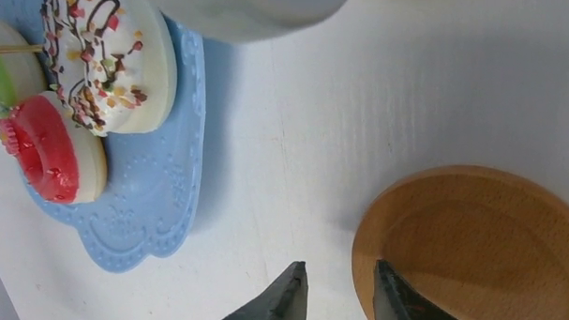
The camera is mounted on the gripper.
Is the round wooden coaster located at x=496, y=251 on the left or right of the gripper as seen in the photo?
Right

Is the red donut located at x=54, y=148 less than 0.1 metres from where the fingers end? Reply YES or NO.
NO

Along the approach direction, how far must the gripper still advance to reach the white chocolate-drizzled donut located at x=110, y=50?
Approx. 68 millimetres

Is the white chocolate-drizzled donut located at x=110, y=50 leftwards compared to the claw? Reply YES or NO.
YES

